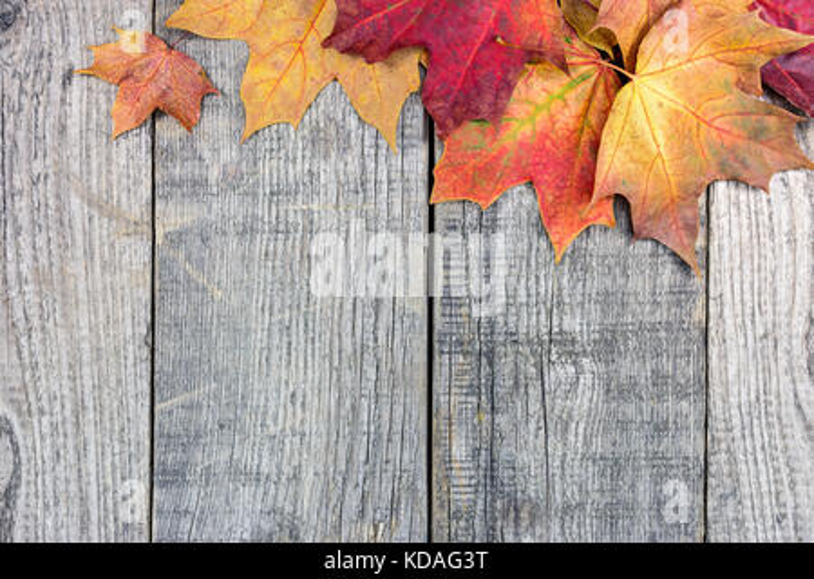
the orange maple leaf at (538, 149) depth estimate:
45.2 cm
